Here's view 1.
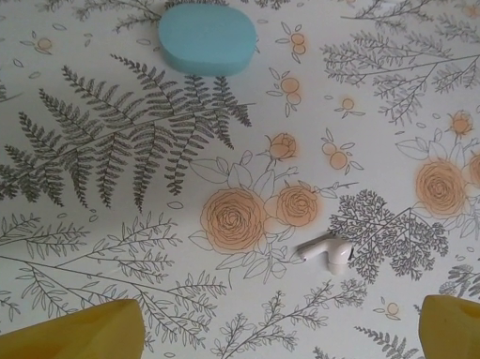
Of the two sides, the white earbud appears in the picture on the right.
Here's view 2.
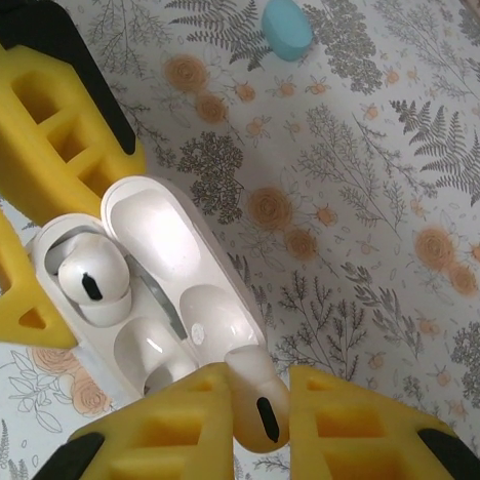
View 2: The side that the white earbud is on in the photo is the left.
